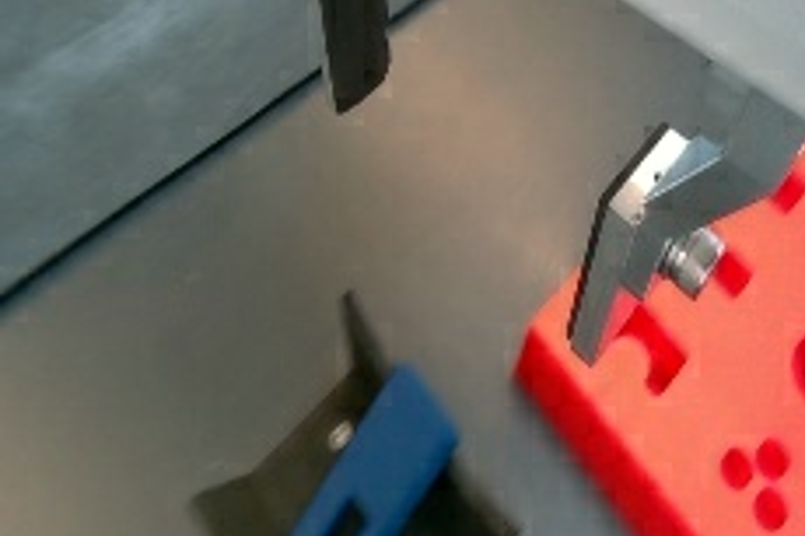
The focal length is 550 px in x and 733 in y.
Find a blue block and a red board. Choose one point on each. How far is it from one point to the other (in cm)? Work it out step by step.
Blue block: pixel (393, 457), depth ≈ 25.4 cm
Red board: pixel (743, 432), depth ≈ 28.2 cm
Offset across the image ≈ 17.9 cm
Depth offset = 28.2 − 25.4 = 2.8 cm
Distance = √(offset across the image² + depth offset²) = √(17.9² + 2.8²) = 18.1 cm
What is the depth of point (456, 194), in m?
0.390
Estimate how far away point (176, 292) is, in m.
0.349
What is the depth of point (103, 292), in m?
0.346
